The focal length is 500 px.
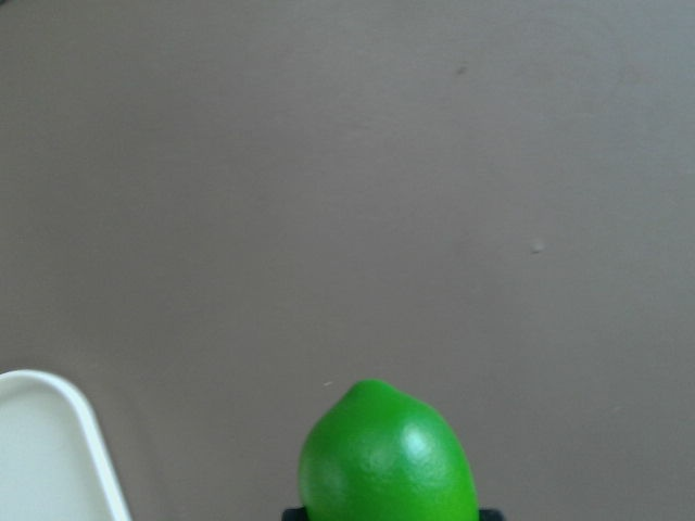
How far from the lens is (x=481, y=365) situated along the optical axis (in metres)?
0.228

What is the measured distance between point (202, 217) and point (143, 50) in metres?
0.095

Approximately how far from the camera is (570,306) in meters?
0.227

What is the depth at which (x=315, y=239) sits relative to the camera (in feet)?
0.792

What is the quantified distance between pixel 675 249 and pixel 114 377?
26.8 cm

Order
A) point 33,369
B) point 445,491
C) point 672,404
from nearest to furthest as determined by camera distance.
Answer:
point 445,491 → point 672,404 → point 33,369

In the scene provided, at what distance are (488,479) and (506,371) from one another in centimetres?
4.8

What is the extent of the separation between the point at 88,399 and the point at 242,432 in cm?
7.8

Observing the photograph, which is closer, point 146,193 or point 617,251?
point 617,251

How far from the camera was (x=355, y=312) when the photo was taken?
236 millimetres

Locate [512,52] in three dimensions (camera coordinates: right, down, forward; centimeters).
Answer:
(7.9, -10.0, 24.2)

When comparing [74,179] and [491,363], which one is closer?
[491,363]

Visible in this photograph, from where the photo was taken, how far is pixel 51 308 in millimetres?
249

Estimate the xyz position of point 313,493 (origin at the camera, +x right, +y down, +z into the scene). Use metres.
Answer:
(-0.009, 0.061, 0.131)

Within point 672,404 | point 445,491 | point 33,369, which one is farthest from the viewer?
point 33,369

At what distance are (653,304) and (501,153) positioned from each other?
96 mm

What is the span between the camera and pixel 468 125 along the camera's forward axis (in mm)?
240

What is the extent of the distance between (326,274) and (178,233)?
0.076 meters

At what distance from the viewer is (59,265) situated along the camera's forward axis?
251 millimetres

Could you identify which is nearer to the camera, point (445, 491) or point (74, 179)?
point (445, 491)

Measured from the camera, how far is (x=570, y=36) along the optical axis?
0.240 m

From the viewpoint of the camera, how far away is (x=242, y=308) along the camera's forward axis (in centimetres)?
24.1

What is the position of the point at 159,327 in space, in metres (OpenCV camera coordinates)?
(-0.092, 0.033, 0.243)
